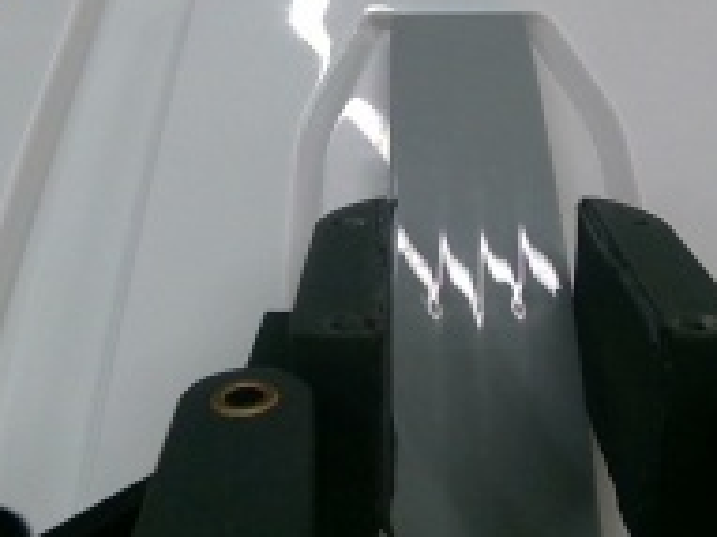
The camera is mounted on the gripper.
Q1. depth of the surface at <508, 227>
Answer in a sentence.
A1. The surface at <508, 227> lies at roughly 118 mm from the camera.

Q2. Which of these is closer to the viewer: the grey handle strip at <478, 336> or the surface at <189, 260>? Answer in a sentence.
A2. In this photo, of the grey handle strip at <478, 336> and the surface at <189, 260>, the one closer to the camera is the grey handle strip at <478, 336>.

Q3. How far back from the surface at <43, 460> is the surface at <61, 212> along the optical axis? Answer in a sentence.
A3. How much farther the surface at <61, 212> is than the surface at <43, 460> from the camera: 37 mm.

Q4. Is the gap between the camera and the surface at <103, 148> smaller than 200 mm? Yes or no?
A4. yes

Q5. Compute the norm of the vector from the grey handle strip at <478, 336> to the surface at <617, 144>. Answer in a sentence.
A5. The 3D distance between the grey handle strip at <478, 336> and the surface at <617, 144> comes to 74 mm.

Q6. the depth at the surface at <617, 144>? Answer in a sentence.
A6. Relative to the camera, the surface at <617, 144> sits at a depth of 158 mm.

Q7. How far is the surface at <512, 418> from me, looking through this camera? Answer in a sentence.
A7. The surface at <512, 418> has a depth from the camera of 95 mm.

